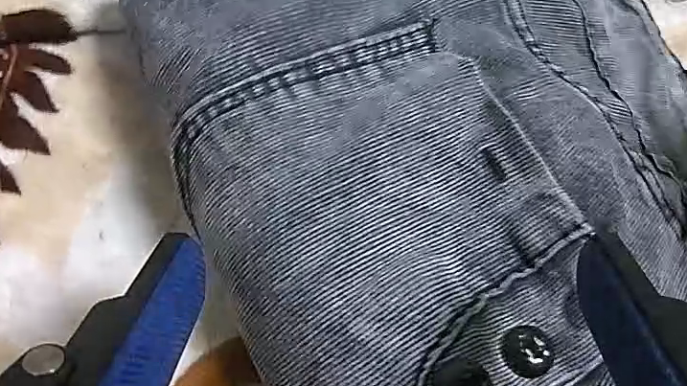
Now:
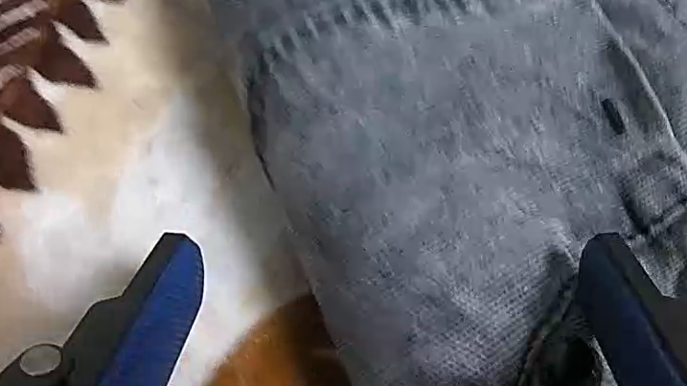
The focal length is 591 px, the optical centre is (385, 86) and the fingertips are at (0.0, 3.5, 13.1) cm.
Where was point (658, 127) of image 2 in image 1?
[537, 171]
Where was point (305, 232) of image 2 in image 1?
[227, 279]
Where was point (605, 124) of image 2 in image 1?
[487, 171]
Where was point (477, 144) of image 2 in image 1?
[372, 194]
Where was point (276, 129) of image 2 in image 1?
[199, 190]
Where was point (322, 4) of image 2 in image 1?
[236, 80]
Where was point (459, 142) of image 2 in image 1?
[356, 193]
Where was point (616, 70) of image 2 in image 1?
[495, 124]
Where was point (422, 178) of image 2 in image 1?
[323, 226]
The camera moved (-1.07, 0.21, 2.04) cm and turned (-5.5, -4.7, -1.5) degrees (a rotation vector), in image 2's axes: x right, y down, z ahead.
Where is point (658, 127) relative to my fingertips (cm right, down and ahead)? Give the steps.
Match in image 1: (537, 171)
Lens distortion: too large to triangulate
Depth by eye: about 14.0 cm
Right of the camera: about 7.0 cm
Down from the camera: about 1.1 cm
Offset = (right, down, depth) - fingertips = (7.0, 1.1, 14.0) - (0.0, 3.5, 13.1) = (7.0, -2.4, 0.9) cm
Between the fingers? no
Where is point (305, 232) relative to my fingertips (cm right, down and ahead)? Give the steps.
Match in image 1: (227, 279)
Lens distortion: too large to triangulate
Depth by eye: about 12.4 cm
Right of the camera = (x - centre x) * depth / focal length = (305 - 385) * 12.4 / 591 = -1.7 cm
Down from the camera = (y - centre y) * depth / focal length = (232 - 86) * 12.4 / 591 = 3.1 cm
Offset = (right, down, depth) - fingertips = (-1.7, 3.1, 12.4) - (0.0, 3.5, 13.1) = (-1.7, -0.4, -0.7) cm
Between the fingers? yes
